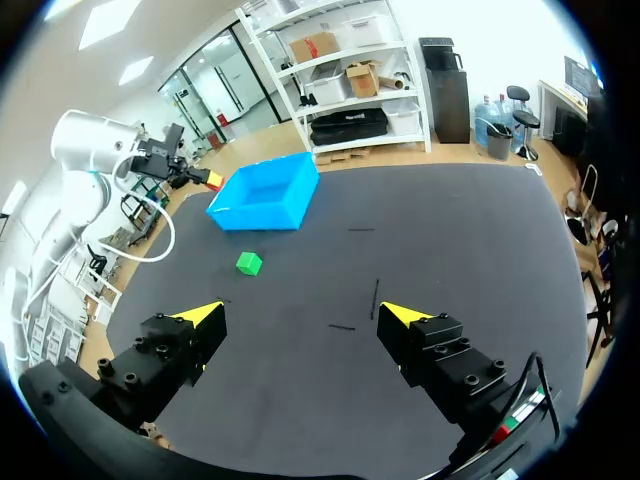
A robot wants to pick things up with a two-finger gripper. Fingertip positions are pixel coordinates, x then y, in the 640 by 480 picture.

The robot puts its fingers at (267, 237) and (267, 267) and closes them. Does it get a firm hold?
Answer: No

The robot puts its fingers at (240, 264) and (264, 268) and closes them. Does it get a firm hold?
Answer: Yes

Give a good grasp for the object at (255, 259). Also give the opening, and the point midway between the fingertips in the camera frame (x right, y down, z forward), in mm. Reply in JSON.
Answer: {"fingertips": [[242, 279], [260, 253]], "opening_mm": 60, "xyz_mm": [-105, 61, 376]}

